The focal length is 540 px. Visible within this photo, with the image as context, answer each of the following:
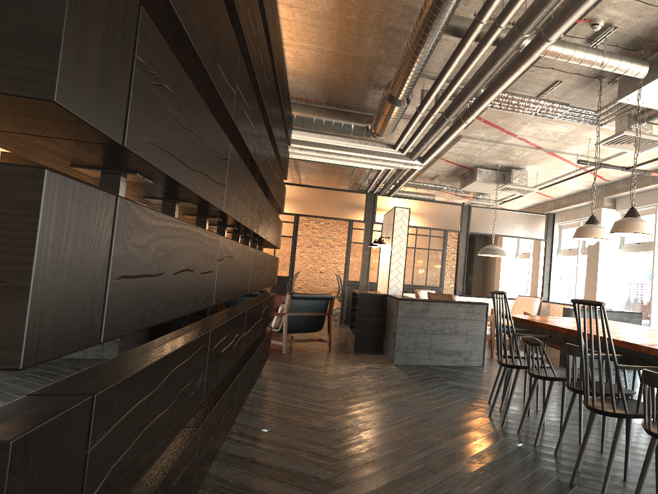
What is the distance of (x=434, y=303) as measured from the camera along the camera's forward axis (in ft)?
22.2

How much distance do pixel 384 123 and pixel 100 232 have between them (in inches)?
202

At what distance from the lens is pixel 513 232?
36.3 feet

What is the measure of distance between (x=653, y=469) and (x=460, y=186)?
7.75 m

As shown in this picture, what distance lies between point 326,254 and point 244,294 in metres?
12.3

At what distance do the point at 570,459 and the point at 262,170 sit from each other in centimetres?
271

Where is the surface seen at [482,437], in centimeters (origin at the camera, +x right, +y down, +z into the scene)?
(104, 134, 363)

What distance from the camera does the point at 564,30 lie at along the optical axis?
3.10 meters

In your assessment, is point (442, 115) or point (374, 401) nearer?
point (374, 401)

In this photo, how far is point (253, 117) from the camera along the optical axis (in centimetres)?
310

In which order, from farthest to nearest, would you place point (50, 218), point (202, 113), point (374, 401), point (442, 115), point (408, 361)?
point (408, 361) > point (442, 115) > point (374, 401) > point (202, 113) > point (50, 218)

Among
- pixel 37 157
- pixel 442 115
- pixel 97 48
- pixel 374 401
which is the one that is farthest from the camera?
pixel 442 115

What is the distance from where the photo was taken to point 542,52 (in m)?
3.48

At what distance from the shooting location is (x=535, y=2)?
2.97 metres

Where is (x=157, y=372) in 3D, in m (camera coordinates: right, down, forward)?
(-0.44, 0.34, 1.65)

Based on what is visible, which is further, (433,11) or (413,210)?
(413,210)

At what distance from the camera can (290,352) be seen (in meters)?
7.56

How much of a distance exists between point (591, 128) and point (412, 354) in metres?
3.59

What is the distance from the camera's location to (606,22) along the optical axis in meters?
3.63

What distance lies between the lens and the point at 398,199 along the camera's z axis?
36.2 ft

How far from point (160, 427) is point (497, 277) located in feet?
46.3

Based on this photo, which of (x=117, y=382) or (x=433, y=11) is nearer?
(x=117, y=382)

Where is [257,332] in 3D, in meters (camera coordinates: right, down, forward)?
(-0.52, 0.67, 4.57)
